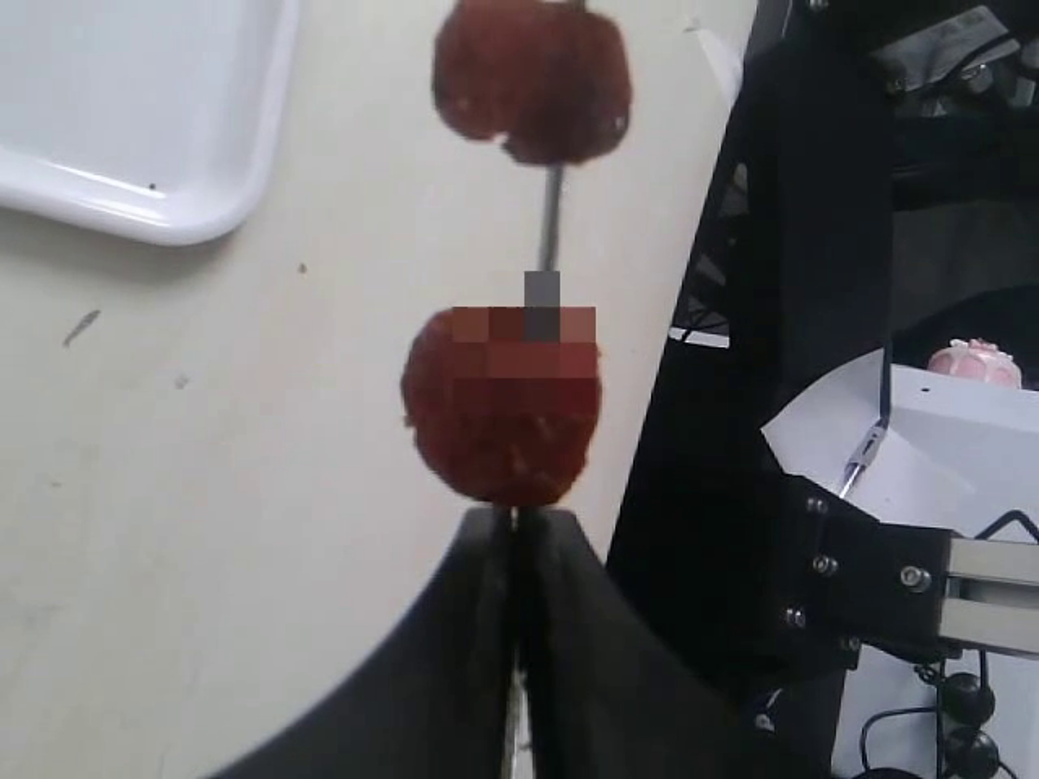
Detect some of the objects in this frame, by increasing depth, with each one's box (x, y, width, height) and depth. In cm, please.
white tray: [0, 0, 299, 245], 25.1 cm
white paper sheet: [763, 354, 276, 422], 57.2 cm
pink piggy figurine: [927, 339, 96, 51], 66.8 cm

